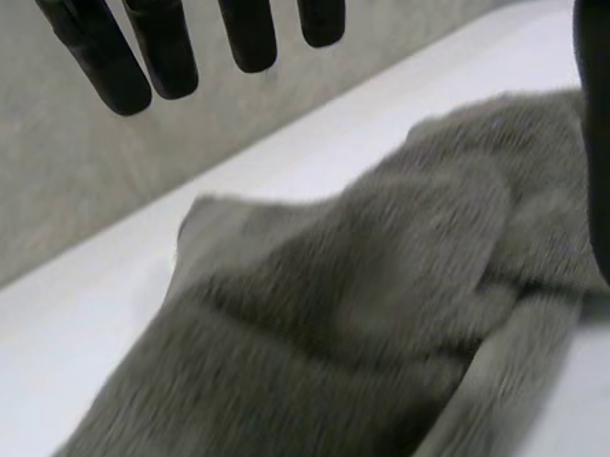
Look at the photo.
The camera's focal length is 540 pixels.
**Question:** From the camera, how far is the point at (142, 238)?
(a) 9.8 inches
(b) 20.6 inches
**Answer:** (b)

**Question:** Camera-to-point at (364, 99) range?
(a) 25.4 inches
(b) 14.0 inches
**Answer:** (a)

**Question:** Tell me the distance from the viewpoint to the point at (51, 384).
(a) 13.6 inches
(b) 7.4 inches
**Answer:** (a)

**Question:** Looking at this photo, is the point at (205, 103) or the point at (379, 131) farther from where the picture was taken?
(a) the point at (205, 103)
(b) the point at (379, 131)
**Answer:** (a)

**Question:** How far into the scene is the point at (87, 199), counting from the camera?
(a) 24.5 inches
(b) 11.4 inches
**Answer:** (a)

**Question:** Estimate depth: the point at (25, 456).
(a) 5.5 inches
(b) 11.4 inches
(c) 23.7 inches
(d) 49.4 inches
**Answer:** (b)

